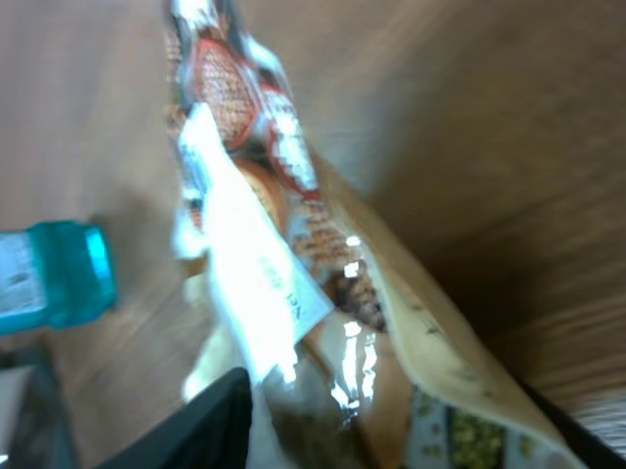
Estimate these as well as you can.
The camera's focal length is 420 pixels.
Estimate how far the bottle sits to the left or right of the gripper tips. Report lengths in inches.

For the bottle: 8.4 in left.

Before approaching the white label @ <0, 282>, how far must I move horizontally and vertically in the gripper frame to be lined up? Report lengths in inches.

Go 8.8 in left and 2.3 in down.

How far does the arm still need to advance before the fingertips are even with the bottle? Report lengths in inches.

It's 6.1 in.

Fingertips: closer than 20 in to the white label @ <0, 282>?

yes

